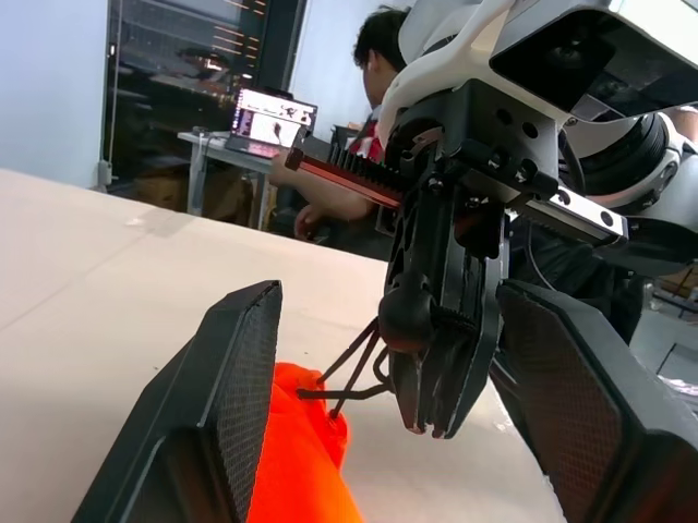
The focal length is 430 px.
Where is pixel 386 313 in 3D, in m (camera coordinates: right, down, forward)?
(0.010, 0.013, 0.116)

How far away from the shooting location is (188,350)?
6.9 centimetres

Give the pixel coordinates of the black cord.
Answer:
(356, 374)

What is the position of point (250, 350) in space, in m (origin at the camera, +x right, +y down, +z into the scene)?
(-0.017, 0.015, 0.075)

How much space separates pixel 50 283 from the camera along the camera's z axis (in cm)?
35.9

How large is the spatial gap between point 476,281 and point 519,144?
1.72 inches

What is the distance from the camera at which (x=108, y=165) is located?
116.9 centimetres

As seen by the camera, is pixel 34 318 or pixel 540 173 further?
pixel 34 318

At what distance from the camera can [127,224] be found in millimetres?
523

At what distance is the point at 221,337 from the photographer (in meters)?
0.07

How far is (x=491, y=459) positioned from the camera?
29.3cm

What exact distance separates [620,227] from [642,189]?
4.96 inches

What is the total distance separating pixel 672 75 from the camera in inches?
4.27

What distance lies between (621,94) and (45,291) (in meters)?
0.41

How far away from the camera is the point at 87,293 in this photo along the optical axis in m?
0.36

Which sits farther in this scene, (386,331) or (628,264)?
(628,264)

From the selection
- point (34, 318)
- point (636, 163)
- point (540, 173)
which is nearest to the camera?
point (540, 173)

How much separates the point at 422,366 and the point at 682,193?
8.40 inches
